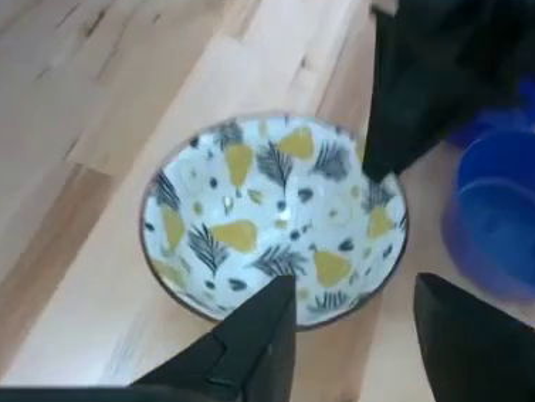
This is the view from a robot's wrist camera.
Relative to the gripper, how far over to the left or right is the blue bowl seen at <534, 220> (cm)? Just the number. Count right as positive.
+14.7
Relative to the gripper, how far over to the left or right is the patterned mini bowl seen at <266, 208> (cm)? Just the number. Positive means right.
-4.0
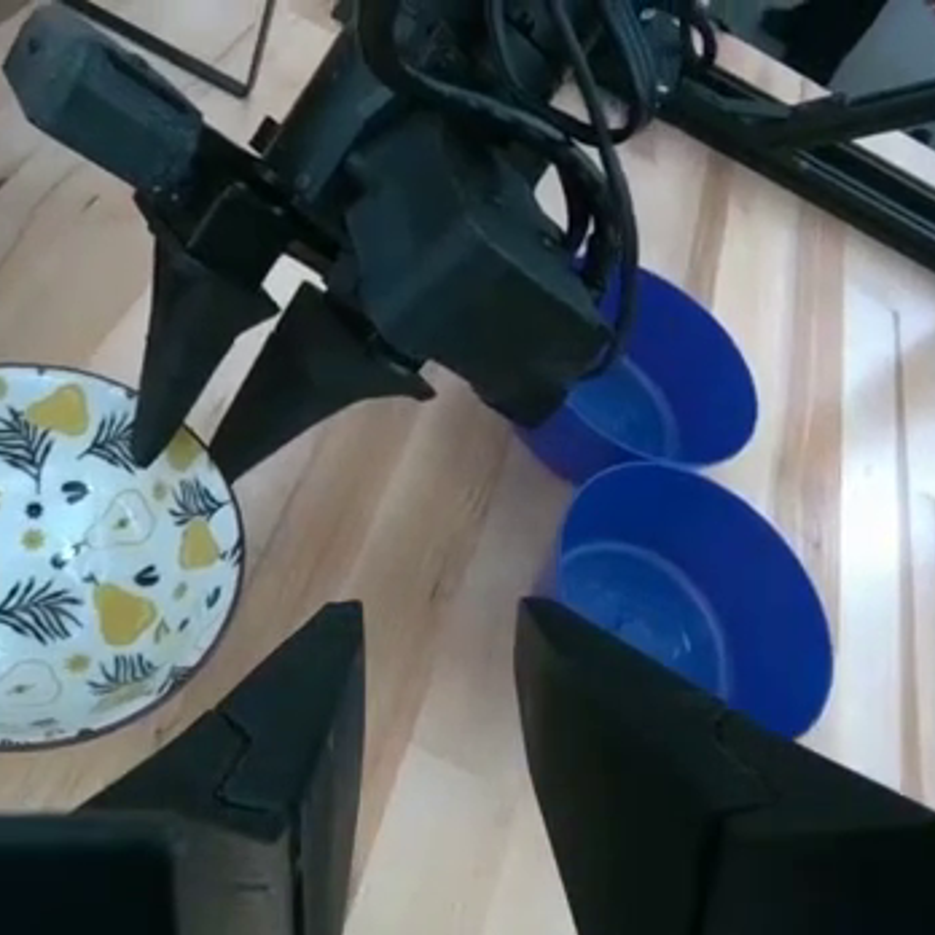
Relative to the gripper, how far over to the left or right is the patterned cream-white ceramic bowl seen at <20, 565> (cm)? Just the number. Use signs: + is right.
-12.8
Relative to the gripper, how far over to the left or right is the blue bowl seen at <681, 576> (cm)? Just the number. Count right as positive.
+12.7
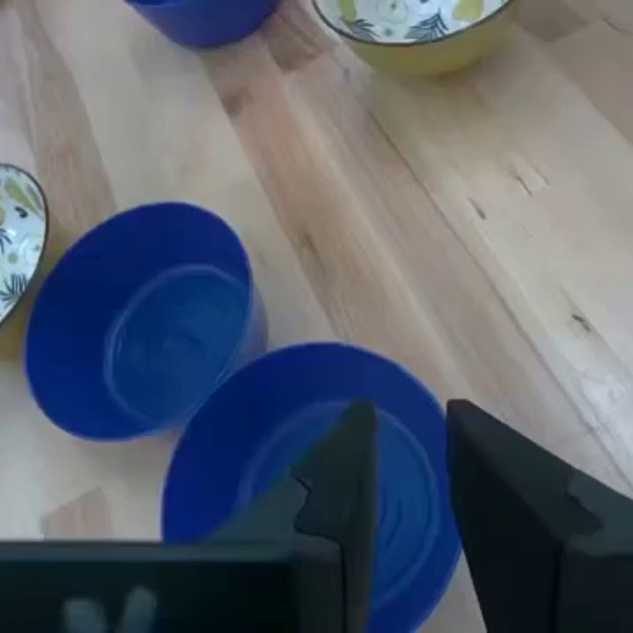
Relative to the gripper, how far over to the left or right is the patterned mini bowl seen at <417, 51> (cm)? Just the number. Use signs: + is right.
+1.8
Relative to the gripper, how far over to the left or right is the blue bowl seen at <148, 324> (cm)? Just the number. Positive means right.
-12.4
